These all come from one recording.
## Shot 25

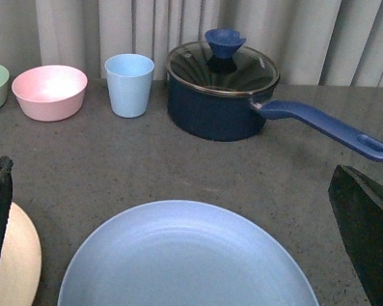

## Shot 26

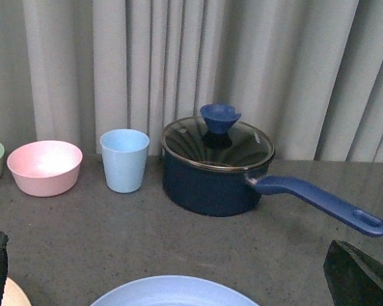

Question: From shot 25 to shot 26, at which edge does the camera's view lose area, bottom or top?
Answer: Bottom

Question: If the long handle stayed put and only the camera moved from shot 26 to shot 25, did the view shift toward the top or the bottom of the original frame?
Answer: The bottom

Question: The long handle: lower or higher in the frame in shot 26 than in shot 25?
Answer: Lower

